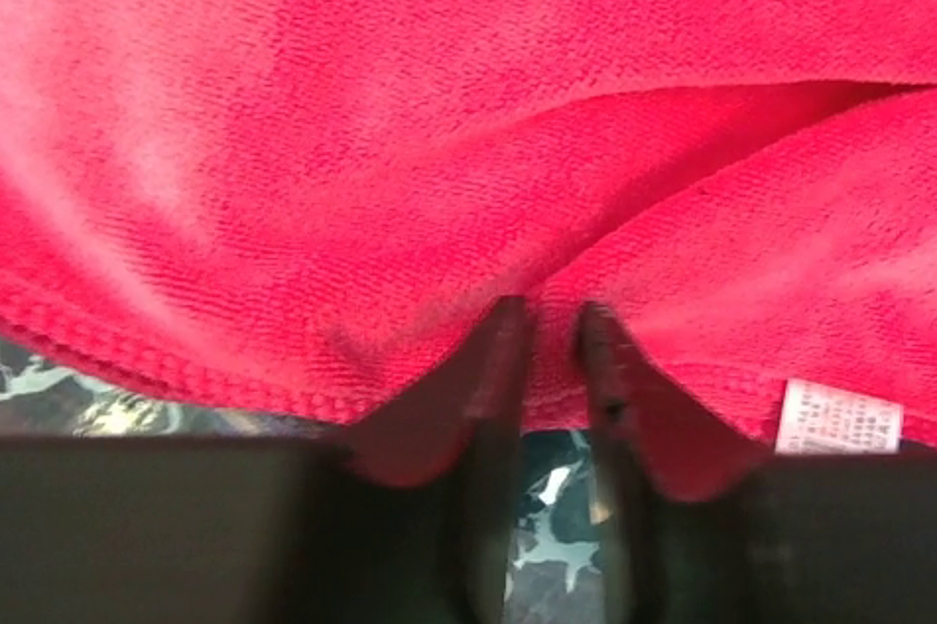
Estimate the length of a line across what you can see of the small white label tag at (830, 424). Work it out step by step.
Actual size ≈ 2.6 cm
Edge pixels: (781, 415), (899, 438)
Apparent size = √((899 - 781)² + (438 - 415)²) = 120 px
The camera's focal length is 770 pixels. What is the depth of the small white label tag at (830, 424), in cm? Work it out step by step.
Distance from the camera = focal length × actual size / apparent size = 770 × 2.6 / 120 = 16.7 cm
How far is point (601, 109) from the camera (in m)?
0.14
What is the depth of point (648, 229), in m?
0.14
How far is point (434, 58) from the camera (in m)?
0.13
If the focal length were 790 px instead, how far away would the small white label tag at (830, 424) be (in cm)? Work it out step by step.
Distance from the camera = focal length × actual size / apparent size = 790 × 2.6 / 120 = 17.1 cm
